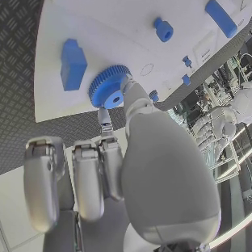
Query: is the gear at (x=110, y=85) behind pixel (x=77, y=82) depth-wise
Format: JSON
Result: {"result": true}
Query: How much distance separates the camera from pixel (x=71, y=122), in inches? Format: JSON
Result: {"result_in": 6.8}
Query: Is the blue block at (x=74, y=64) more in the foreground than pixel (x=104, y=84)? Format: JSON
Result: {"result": true}
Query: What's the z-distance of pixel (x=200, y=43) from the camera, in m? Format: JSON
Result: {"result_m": 0.155}
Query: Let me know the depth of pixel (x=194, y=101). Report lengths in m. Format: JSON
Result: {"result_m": 1.630}
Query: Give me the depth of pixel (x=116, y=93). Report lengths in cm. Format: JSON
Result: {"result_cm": 12.2}
